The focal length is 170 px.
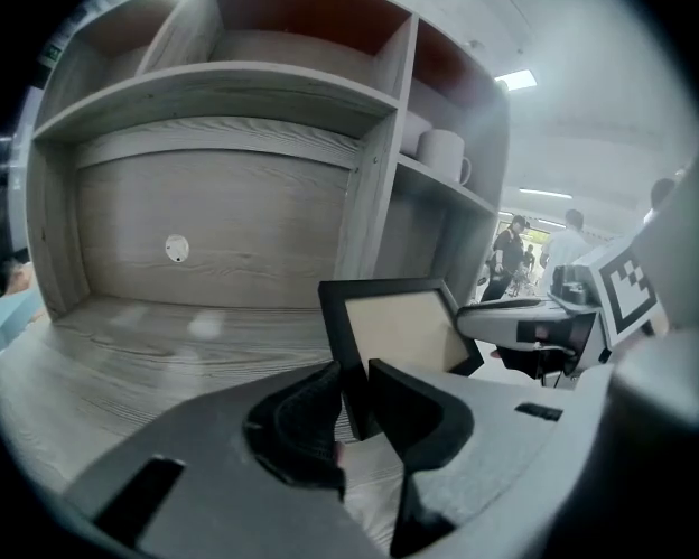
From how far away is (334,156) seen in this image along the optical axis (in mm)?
244

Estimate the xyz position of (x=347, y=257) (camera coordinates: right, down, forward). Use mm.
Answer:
(-3, -35, 263)

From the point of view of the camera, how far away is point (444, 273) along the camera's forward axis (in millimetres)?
374

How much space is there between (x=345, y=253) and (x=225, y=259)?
213mm

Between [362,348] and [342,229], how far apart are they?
0.770 ft

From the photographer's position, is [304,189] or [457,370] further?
[304,189]

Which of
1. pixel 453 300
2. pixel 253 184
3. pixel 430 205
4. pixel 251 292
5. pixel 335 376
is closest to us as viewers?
pixel 335 376

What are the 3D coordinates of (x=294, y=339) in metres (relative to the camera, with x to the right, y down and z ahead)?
(-0.088, 0.096, 0.253)

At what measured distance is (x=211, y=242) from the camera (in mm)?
241

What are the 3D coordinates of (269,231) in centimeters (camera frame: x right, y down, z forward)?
(-13.8, -8.3, 26.9)

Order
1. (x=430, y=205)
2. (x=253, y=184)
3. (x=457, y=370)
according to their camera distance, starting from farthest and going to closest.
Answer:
(x=430, y=205)
(x=253, y=184)
(x=457, y=370)

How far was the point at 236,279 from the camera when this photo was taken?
10.97 inches

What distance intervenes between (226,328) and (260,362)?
97mm

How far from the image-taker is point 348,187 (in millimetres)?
277

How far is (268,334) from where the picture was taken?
25.1 centimetres

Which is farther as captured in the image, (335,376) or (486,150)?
(486,150)

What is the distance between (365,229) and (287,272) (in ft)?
0.578

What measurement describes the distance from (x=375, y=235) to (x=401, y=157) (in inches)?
3.81

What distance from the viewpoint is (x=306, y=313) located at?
0.329m

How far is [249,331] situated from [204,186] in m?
0.249

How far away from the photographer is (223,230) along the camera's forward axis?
24.1cm

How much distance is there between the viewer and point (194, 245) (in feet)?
0.759

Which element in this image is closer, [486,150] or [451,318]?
[451,318]
